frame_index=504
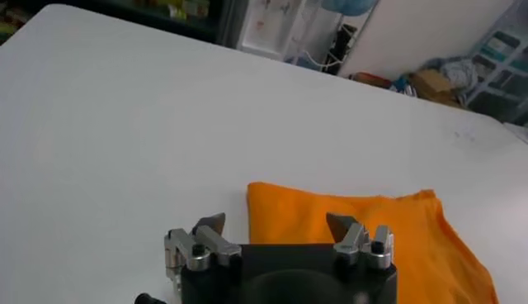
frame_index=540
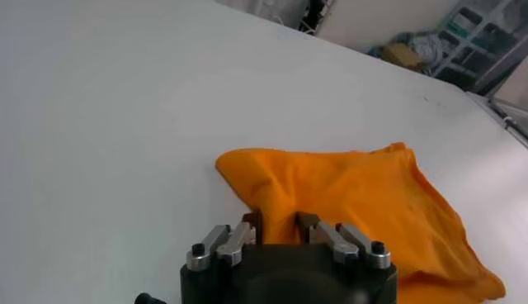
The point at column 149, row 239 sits 0.179 m from the camera.
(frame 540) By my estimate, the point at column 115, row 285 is 0.155 m from the camera.
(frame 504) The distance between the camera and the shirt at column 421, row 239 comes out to 0.332 m.
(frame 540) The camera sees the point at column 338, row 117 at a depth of 0.386 m.
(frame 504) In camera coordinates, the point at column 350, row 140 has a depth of 0.460 m.
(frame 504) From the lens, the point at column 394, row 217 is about 0.348 m away.
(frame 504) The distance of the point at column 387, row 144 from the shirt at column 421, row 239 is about 0.208 m.
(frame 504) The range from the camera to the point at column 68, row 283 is 0.187 m.
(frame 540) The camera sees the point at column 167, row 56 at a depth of 0.314 m.
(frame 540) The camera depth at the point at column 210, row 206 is 0.213 m.
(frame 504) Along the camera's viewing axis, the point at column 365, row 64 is 2.205 m out.
